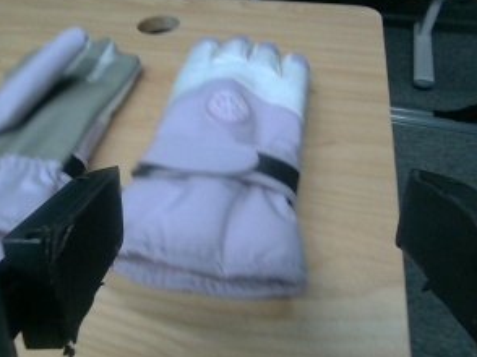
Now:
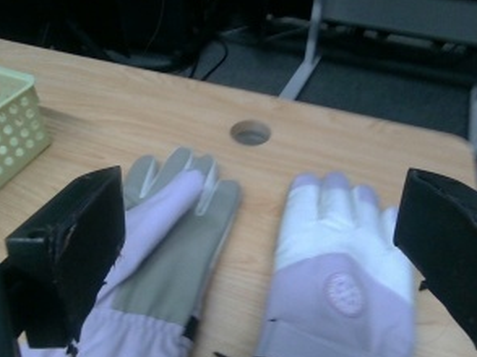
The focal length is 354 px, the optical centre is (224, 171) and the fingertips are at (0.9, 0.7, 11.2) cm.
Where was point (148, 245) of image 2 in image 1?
[24, 98]
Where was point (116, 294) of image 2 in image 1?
out of view
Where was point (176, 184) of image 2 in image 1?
[55, 41]
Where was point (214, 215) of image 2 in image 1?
[108, 79]
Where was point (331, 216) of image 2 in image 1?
[223, 56]
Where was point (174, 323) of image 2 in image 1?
[50, 160]
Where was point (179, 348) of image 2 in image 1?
[54, 179]
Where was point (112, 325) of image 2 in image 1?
out of view
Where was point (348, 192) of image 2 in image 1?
[246, 42]
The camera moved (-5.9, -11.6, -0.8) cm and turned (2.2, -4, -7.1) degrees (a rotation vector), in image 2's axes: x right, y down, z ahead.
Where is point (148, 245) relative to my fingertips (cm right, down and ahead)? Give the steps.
Match in image 1: (24, 98)
Lens distortion: small
Without the rotation = (24, 98) rotated by (-2.2, 4, 7.1) degrees = (66, 93)
Parallax in y = 93 - 245 = -152 px
Pixels from centre = 93 - 171 = -78 px
Depth = (focal length · move down - pixels from centre · move ahead) / parallax = (354 · (-11.6) - (-78) · (-0.8)) / (-152) = (-4106.4 - 62.4) / (-152) = -4168.8 / (-152) = 27.4 cm
Right of the camera = (x - centre x) · depth / focal length = (148 - 224) · 27.4 / 354 = -5.9 cm
Down from the camera = (y - centre y) · depth / focal length = (245 - 171) · 27.4 / 354 = 5.7 cm
Offset = (right, down, depth) - fingertips = (-5.9, 5.7, 27.4) - (0.9, 0.7, 11.2) = (-6.8, 5.0, 16.2) cm
Would closing now pinch that exact spot? no
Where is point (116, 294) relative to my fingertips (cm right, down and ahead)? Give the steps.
Match in image 1: out of view, so can't triangulate
Estimated depth ≈ 25.4 cm
Right of the camera ≈ -7.9 cm
Down from the camera ≈ 8.9 cm
Offset = (right, down, depth) - fingertips = (-7.9, 8.9, 25.4) - (0.9, 0.7, 11.2) = (-8.8, 8.2, 14.2) cm
Would closing now pinch that exact spot? no
